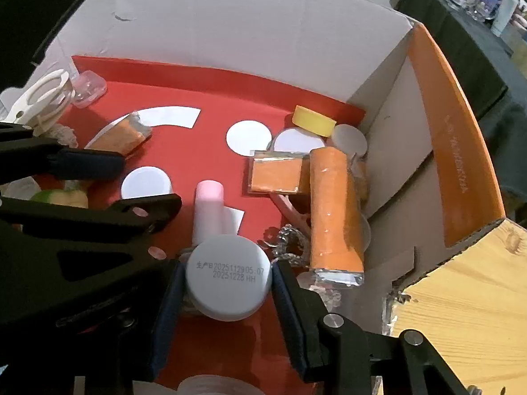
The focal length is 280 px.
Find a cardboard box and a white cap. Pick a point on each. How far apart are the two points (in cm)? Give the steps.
Cardboard box: at (311, 36), depth: about 14.3 cm
White cap: at (228, 278), depth: about 11.5 cm
Offset across the image: about 14.3 cm
Depth offset = 14.3 - 11.5 = 2.8 cm
Distance = sqrt(offset across the image^2 + depth offset^2) = sqrt(14.3^2 + 2.8^2) = 14.6 cm
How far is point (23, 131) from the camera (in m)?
0.12
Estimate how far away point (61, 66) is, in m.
0.20
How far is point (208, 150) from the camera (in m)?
0.19
